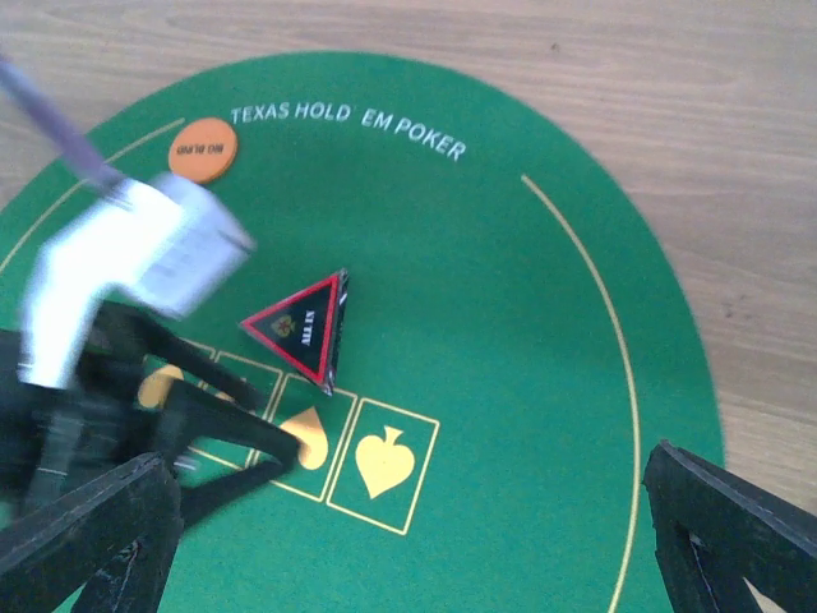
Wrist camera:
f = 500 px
**Gripper shoves the orange disc sideways, camera view: which way does it go, right or left?**
left

**With col = 1 - int(2 * x / width), which index would the orange disc get, column 1 or column 0?**
column 1

